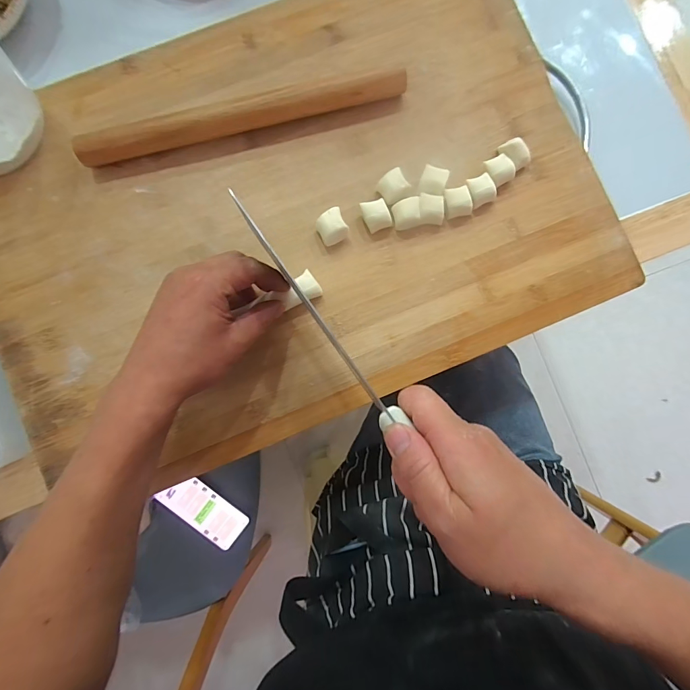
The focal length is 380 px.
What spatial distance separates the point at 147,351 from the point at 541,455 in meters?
0.439

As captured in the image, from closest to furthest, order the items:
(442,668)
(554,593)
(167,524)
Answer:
(554,593), (442,668), (167,524)

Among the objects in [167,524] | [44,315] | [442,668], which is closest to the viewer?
[442,668]

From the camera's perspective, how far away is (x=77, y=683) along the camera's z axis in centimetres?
23.3

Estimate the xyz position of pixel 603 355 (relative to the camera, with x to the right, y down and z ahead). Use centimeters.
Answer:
(77.3, 3.1, 114.1)

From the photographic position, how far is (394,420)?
9.16 inches

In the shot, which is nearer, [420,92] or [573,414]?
[420,92]

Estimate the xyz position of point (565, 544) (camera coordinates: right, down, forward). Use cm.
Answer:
(11.0, 10.0, 19.0)

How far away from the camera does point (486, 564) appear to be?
0.191m

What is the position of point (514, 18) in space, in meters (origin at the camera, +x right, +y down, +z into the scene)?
(0.167, -0.321, 0.376)

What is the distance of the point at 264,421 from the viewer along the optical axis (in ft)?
1.124

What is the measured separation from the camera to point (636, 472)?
1104 millimetres

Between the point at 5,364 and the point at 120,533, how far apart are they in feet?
0.668

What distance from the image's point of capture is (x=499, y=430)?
0.461 metres

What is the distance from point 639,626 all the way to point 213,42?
533mm

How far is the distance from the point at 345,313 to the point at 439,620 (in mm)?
263

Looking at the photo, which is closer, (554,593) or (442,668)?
(554,593)

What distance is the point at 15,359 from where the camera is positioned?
34.3 cm

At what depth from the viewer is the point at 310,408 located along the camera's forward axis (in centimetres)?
34.4

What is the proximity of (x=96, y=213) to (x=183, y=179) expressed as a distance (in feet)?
0.280

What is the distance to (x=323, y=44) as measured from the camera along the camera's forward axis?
372 mm

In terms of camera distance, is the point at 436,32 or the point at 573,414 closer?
the point at 436,32

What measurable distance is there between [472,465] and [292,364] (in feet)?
0.620
